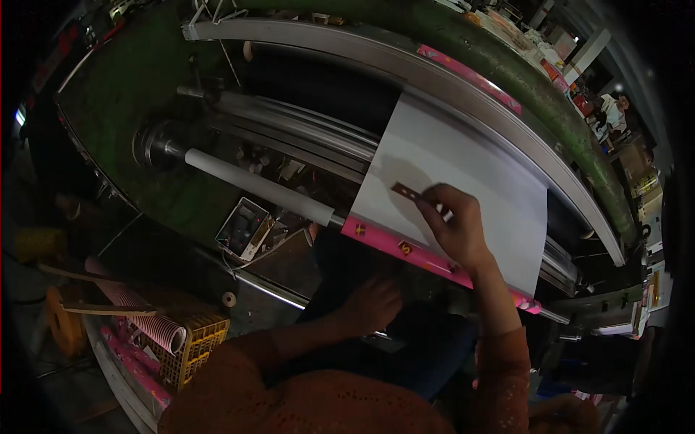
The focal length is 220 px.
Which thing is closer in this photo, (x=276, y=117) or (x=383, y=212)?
(x=383, y=212)

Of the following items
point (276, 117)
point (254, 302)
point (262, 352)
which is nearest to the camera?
point (262, 352)

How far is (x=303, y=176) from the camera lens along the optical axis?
1.012 metres

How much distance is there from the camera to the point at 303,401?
0.624ft

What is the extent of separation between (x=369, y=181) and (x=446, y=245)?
0.539ft

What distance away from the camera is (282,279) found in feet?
2.970

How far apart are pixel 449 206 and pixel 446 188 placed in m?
0.024

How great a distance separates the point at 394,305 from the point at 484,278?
0.160m

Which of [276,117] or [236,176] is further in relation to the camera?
[276,117]

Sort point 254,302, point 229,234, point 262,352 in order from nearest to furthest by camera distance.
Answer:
point 262,352 < point 229,234 < point 254,302

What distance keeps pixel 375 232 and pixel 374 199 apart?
55 mm

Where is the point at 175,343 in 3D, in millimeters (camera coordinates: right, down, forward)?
(-558, 415, 506)

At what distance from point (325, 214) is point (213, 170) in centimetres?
21.0

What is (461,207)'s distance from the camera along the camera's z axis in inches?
9.20

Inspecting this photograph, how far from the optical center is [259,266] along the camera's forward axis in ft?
2.966

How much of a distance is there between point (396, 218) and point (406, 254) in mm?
62

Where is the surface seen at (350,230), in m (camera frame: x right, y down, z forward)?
(0.013, 0.013, 0.313)

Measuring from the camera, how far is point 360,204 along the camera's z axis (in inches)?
13.75

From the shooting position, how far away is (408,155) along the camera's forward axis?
38.1 centimetres

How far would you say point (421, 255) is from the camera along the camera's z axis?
31.5 cm

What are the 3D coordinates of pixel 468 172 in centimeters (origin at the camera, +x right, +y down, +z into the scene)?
(26.2, -10.1, 39.5)

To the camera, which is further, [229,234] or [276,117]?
[229,234]

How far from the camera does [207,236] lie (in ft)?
2.401
